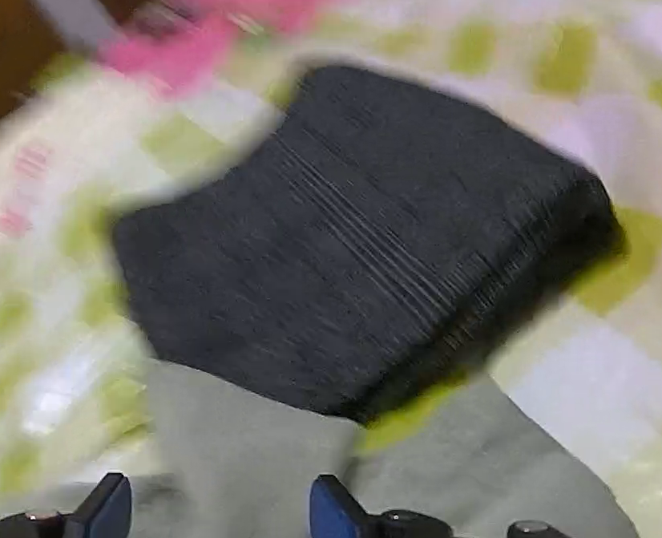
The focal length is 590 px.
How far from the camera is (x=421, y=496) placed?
6.74 inches

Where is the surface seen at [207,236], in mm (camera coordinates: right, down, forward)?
(-63, -17, 304)

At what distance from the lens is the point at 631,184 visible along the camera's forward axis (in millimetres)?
240

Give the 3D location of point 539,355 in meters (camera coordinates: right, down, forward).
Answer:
(0.078, 0.029, 0.211)

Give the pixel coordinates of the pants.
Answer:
(257, 529)

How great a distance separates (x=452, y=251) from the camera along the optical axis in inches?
9.46

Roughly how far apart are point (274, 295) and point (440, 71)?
0.796 feet

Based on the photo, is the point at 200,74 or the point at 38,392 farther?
the point at 200,74

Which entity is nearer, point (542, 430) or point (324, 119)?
point (542, 430)

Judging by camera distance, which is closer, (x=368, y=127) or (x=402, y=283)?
(x=402, y=283)

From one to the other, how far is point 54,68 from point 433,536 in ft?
7.883

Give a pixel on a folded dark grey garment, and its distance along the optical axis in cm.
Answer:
[353,256], 27.3 cm

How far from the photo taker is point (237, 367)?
0.776 feet

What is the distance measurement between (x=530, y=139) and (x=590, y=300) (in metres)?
0.078

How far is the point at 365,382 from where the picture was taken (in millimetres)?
215

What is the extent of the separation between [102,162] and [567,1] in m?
0.485

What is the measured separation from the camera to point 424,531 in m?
0.087

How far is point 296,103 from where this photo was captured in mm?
379

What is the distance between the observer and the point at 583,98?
29.8cm
